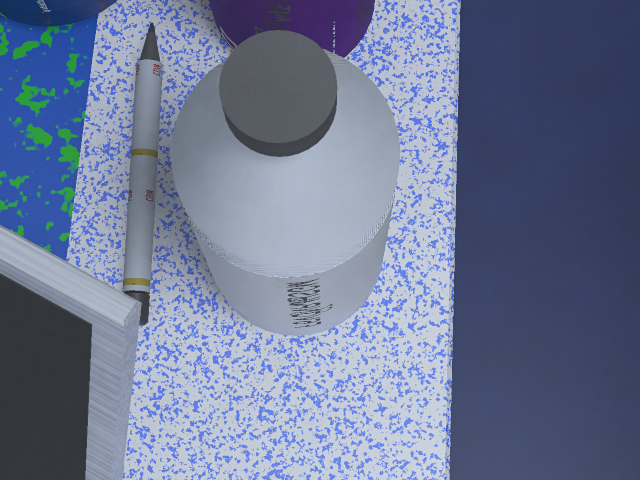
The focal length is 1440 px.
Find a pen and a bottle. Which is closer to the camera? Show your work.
Pen: at (143, 175), depth ≈ 55.8 cm
Bottle: at (288, 181), depth ≈ 39.0 cm
Depths: 39.0 < 55.8
Closer: bottle
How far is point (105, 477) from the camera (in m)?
0.446
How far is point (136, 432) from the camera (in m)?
0.548
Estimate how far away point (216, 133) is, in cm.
39.5
